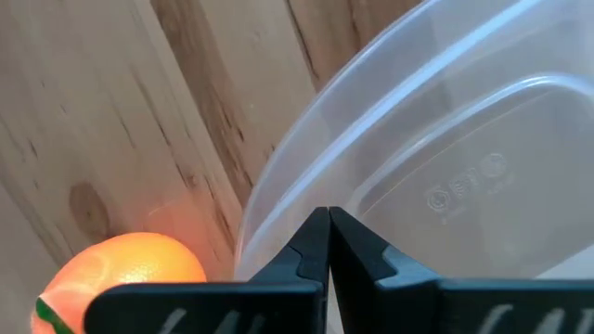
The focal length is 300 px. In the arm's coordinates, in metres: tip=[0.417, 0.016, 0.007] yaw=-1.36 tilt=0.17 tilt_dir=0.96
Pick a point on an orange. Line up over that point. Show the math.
Orange: at (121, 273)
Where the gripper would land: (329, 207)
Error right in the image ≈ -0.064 m
Error up in the image ≈ -0.011 m
Image right, in the arm's axes = (cos(yaw), sin(yaw)) = (cos(-1.36), sin(-1.36)) = (0.209, -0.978)
Image up, in the arm's axes = (-sin(yaw), cos(yaw)) = (0.978, 0.209)
Move = error right × image right + error up × image up = -0.064 × (0.209, -0.978) + (-0.011) × (0.978, 0.209) = (-0.024, 0.060) m
Goal = tip + move = (0.417, 0.016) + (-0.024, 0.060) = (0.393, 0.076) m
Distance to move = √((-0.024)² + 0.060²) = 0.065 m
Lined up to begin with (within 0.02 m)? 0.065 ≥ 0.02, so no
